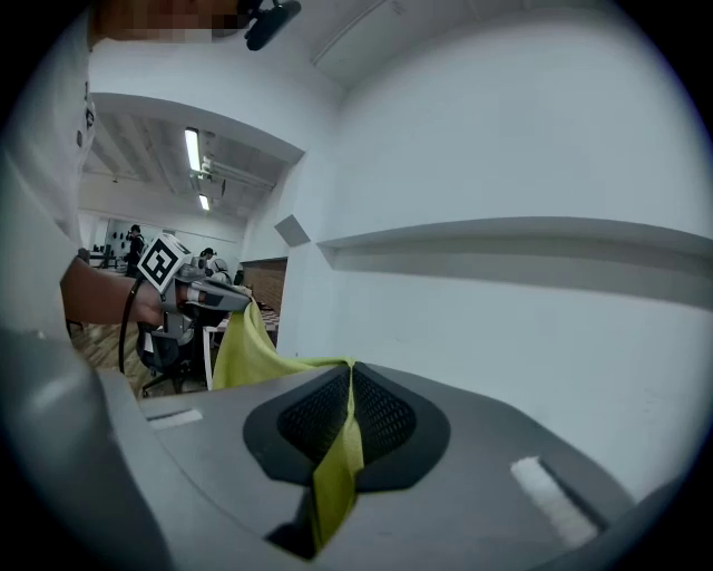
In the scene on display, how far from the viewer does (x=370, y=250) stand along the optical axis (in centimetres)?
90.3

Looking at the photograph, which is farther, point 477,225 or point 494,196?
point 477,225

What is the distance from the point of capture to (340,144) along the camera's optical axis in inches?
39.68

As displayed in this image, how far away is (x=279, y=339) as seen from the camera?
4.177ft

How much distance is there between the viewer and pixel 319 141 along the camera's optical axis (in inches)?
39.95

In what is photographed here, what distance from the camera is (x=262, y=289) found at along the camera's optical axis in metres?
2.726

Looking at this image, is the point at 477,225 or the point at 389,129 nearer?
the point at 477,225

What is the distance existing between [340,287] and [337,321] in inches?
8.69

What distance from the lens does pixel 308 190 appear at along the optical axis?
976 mm

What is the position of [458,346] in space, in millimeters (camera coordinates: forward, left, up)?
(524, -369, -222)

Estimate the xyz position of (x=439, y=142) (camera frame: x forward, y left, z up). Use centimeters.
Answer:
(47.4, -31.4, 52.4)

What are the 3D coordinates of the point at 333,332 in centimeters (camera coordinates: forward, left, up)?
(106.2, 13.5, -31.7)

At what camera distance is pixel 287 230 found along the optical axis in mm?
1127

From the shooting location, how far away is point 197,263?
0.766ft

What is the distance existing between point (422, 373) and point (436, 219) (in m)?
0.576

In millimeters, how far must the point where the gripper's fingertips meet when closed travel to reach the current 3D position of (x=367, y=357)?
800

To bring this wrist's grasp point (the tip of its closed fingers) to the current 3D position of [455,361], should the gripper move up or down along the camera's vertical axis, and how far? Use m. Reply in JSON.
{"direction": "down", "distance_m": 0.227}

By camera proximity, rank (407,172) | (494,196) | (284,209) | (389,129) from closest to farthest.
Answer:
(494,196) < (407,172) < (389,129) < (284,209)

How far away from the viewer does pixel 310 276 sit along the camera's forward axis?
104.8 centimetres

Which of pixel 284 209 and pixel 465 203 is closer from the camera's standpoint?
pixel 465 203

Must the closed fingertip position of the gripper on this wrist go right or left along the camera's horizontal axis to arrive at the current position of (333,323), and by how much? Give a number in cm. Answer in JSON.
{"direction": "left", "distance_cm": 12.8}

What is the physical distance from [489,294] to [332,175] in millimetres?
1109

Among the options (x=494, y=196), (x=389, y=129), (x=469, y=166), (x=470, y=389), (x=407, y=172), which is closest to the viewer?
(x=494, y=196)

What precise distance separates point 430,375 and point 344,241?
756mm

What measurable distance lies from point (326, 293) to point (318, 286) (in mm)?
88

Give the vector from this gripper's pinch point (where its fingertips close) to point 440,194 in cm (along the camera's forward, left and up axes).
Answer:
(36.4, -28.4, 34.0)

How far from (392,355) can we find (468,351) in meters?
0.330
